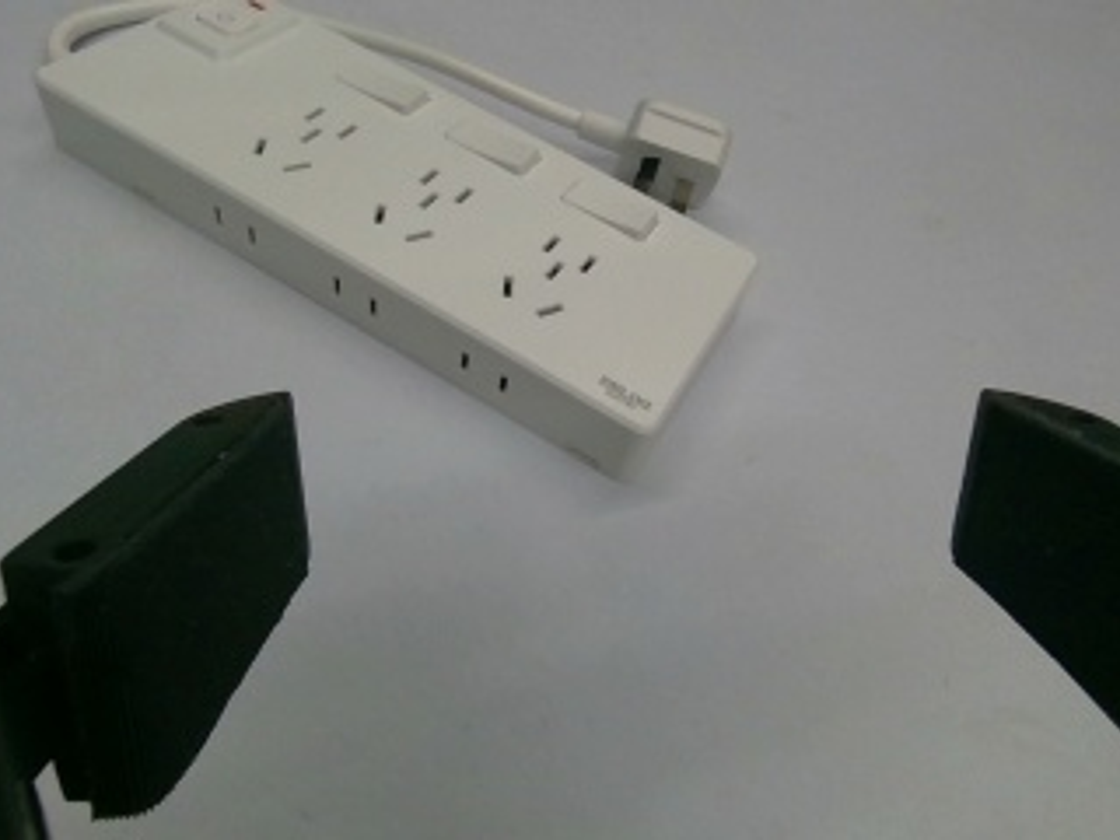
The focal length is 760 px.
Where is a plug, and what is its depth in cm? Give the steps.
Position in the image: (677, 145)
Edges: (626, 130), (720, 177)
Span in the image = √((720 - 626)² + (177 - 130)²) = 105 px
True span ≈ 3.6 cm
Depth = focal length × true span / span in the image = 760 × 3.6 / 105 = 26.1 cm
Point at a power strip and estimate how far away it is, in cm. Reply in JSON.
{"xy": [516, 271], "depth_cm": 21.7}
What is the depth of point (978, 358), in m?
0.270
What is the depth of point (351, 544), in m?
0.187
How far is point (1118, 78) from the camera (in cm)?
43.4
